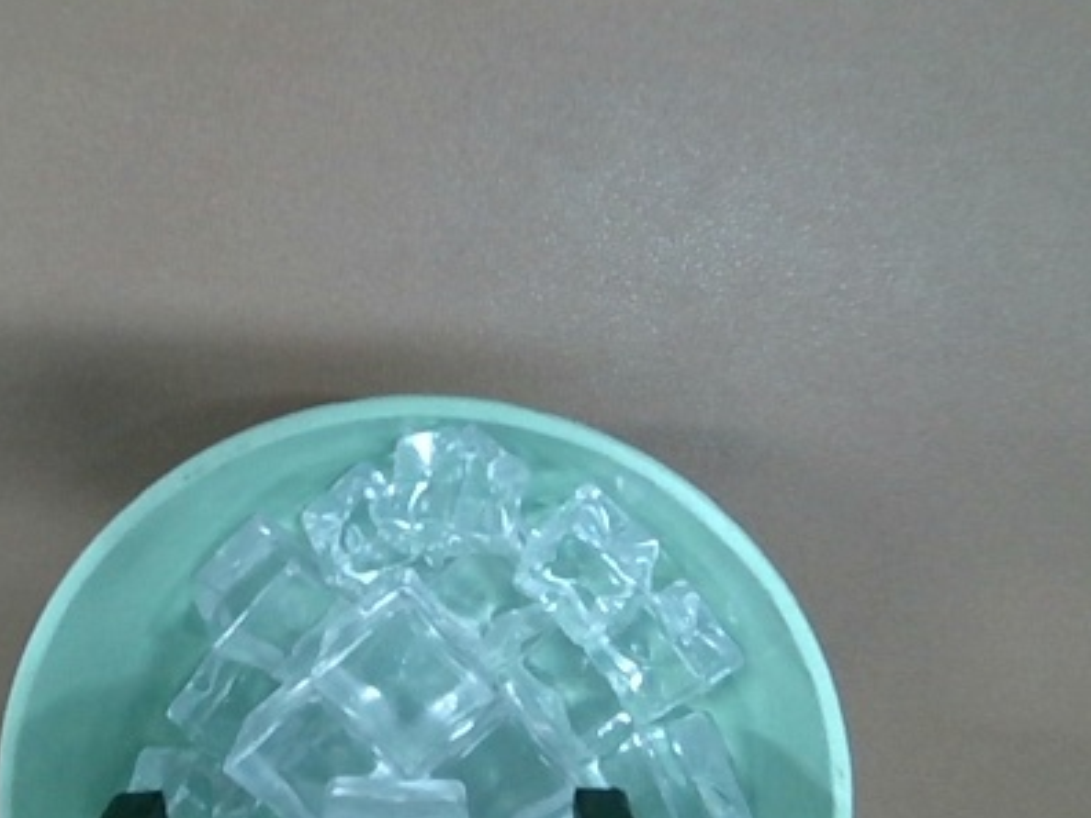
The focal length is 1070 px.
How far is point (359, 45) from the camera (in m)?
0.206
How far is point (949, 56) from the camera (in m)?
0.204
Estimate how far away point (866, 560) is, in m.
0.215
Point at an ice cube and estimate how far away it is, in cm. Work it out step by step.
Pixel: (588, 557)
Endpoints: (544, 608), (629, 518)
Apparent size = √((629 − 544)² + (608 − 518)²) = 124 px
True size ≈ 2.2 cm
Distance = focal length × true size ÷ apparent size = 1070 × 2.2 ÷ 124 = 19.0 cm
